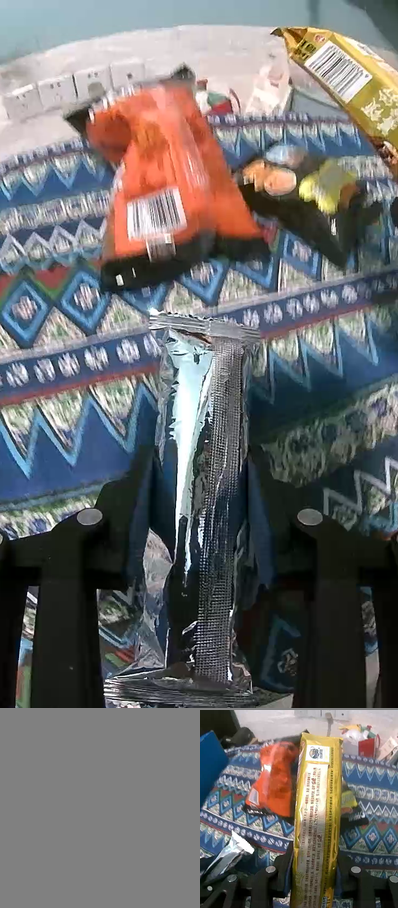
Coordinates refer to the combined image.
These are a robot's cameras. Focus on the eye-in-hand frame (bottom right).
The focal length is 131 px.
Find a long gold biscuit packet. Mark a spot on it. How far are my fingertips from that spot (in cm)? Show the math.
Where the fingertips would meet: at (314, 849), depth ~ 12.9 cm
Long gold biscuit packet: at (318, 813), depth ~ 8.7 cm
Ahead = object depth - fingertip depth = 8.7 - 12.9 = -4.2 cm
Right of the fingertips ~ 0.2 cm
Down from the fingertips ~ -3.7 cm
Distance = sqrt(ahead**2 + right**2 + down**2) = sqrt((-4.2)**2 + 0.2**2 + (-3.7)**2) = 5.6 cm
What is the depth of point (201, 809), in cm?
20.3
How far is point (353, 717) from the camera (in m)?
0.571
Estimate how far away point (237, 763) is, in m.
0.260
